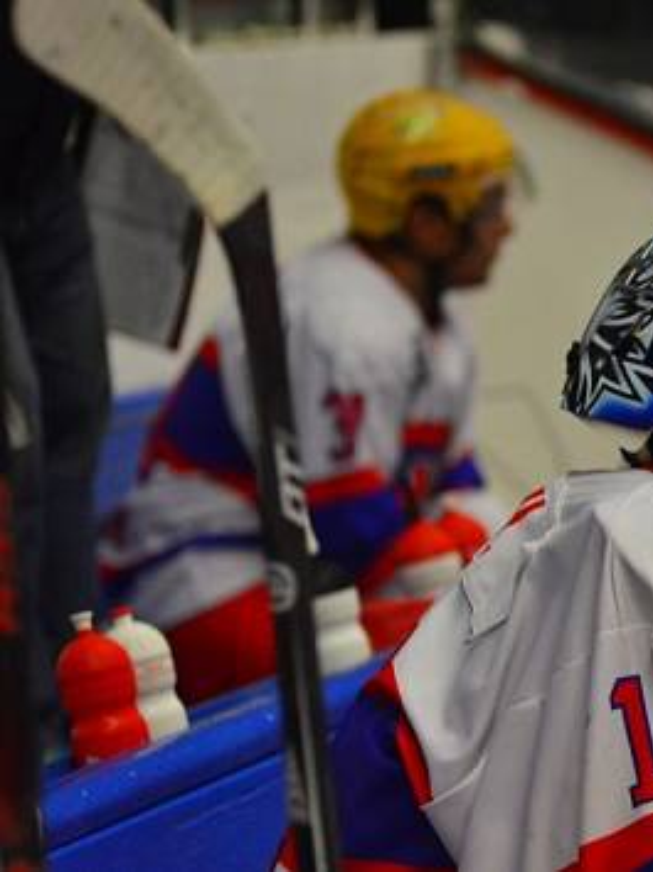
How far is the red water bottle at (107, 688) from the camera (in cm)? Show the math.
Endpoints: (82, 613), (112, 758)
Actual size ≈ 14.8 cm
Size in pixels = √((112 - 82)² + (758 - 613)²) = 148 px
Focal length ≈ 5730 px
Depth = focal length · actual size / size in pixels = 5730 · 14.8 / 148 = 573.0 cm
